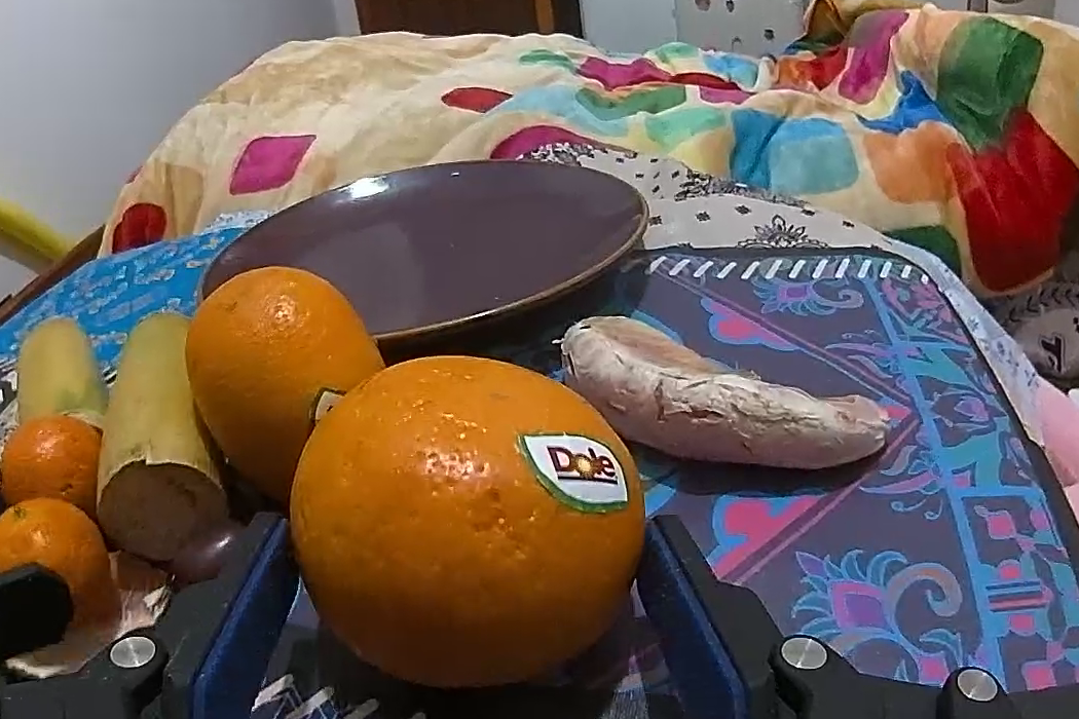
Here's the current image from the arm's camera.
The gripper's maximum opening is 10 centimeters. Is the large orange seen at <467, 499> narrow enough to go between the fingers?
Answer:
Yes
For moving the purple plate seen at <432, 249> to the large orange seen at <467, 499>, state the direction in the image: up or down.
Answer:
Down
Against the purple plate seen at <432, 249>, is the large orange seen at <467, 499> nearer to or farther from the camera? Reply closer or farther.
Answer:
Closer
